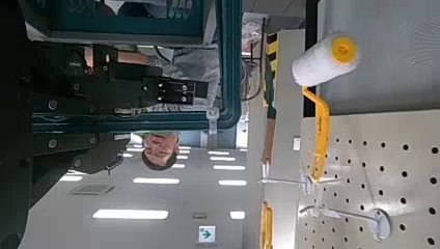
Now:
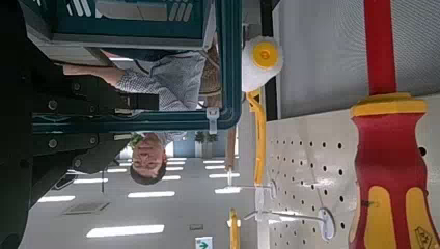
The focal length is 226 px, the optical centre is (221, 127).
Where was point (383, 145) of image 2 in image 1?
out of view
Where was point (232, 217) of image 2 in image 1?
[267, 209]
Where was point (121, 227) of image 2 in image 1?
[126, 211]
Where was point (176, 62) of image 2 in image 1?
[199, 53]
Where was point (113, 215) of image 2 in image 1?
[118, 198]
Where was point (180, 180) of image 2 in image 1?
[184, 168]
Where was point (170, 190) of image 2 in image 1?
[175, 178]
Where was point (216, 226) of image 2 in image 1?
[219, 216]
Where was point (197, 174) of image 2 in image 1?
[202, 164]
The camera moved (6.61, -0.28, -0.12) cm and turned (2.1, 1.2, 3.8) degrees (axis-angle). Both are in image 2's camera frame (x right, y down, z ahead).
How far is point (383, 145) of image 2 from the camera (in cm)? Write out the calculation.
In image 1: out of view, so can't triangulate
Depth: about 8.6 cm
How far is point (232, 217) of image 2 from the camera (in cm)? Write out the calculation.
In image 1: (267, 209)
Lens distortion: small
With the camera's turn undone = (267, 209) rotated by (-2.1, -1.2, -3.8) degrees = (268, 215)
Disparity in x = 268 - 232 = 36 px
Pixels from centre = 268 - 221 = 47 px
Depth = (focal length * move right - pixels from centre * move ahead) / disparity = (226 * 6.61 - 47 * (-0.12)) / 36 = (1493.86 - (-5.64)) / 36 = 1499.5 / 36 = 41.7 cm
